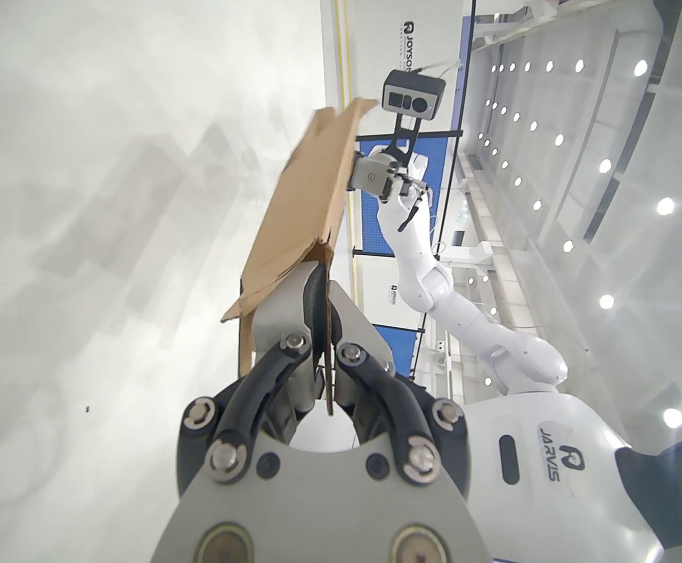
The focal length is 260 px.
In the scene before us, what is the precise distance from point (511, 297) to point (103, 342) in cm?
587.2

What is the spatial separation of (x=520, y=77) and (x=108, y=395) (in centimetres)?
808.4

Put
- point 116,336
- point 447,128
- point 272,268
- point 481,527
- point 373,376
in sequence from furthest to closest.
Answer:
1. point 447,128
2. point 481,527
3. point 116,336
4. point 272,268
5. point 373,376

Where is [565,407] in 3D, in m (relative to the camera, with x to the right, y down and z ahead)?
(0.385, 0.195, 0.383)

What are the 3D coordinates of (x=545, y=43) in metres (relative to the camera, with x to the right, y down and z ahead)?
(4.180, -4.605, 4.271)

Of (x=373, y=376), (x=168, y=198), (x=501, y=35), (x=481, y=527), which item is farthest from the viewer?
(x=501, y=35)

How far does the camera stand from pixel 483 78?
5.621 meters

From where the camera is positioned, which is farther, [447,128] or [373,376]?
[447,128]

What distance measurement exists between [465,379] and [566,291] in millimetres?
2285

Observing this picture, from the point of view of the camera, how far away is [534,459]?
32.4 cm

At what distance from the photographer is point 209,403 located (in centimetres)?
7.3

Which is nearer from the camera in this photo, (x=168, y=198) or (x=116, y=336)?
(x=116, y=336)

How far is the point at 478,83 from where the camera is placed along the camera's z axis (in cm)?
570.5

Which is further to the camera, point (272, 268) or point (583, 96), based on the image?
point (583, 96)

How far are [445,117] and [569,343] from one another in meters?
3.772

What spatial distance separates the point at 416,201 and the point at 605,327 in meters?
4.577

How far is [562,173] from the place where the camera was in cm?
403.7

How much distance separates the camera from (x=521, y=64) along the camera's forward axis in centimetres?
500.1

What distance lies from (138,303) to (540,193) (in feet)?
20.524

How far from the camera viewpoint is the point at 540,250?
176.92 inches

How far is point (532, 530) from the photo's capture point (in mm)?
283

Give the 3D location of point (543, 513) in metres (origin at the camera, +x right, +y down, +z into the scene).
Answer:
(0.272, 0.284, 0.284)

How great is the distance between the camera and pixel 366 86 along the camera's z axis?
2428mm
